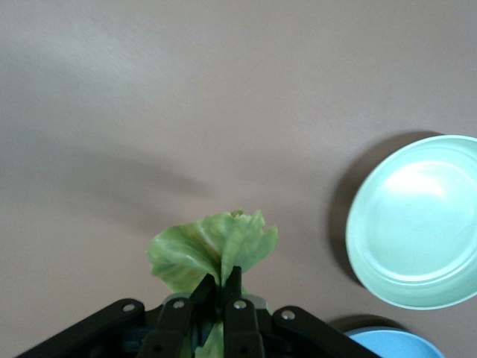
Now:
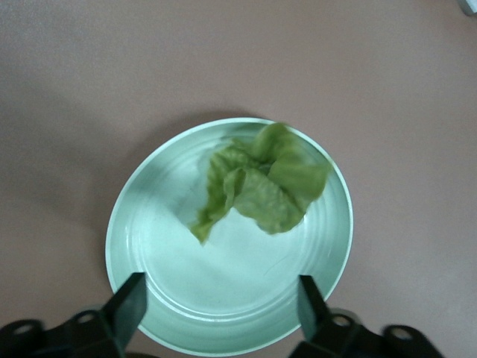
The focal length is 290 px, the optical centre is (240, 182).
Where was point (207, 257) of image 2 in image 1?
[408, 240]
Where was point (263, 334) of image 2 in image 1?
[465, 290]
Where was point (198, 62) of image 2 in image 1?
[375, 109]
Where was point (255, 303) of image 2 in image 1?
[451, 267]
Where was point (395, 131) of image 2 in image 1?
out of view
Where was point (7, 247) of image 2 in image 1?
[284, 258]
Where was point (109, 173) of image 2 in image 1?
[332, 199]
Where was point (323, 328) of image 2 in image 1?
on the gripper
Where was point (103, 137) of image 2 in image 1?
[325, 177]
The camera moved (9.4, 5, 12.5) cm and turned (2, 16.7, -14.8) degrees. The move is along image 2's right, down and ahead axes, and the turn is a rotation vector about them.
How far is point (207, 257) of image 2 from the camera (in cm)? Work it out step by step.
Same point in image 1: (408, 240)
Lens distortion: small
Without the rotation = (408, 240) rotated by (-2, -16.7, 14.8) degrees = (292, 271)
Disparity in x = 292 − 207 = 85 px
Pixels from centre = 292 − 240 = 52 px
Depth = (focal length × move right − pixels from centre × move ahead) ÷ disparity = (290 × 9.4 − 52 × 12.5) ÷ 85 = (2726 − 650) ÷ 85 = 2076 ÷ 85 = 24.4 cm
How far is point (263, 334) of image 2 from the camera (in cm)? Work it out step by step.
Same point in image 1: (465, 290)
Lens distortion: small
Without the rotation = (465, 290) rotated by (-2, -16.7, 14.8) degrees = (325, 322)
Disparity in x = 325 − 263 = 62 px
Pixels from centre = 325 − 240 = 85 px
Depth = (focal length × move right − pixels from centre × move ahead) ÷ disparity = (290 × 9.4 − 85 × 12.5) ÷ 62 = (2726 − 1062.5) ÷ 62 = 1663.5 ÷ 62 = 26.8 cm
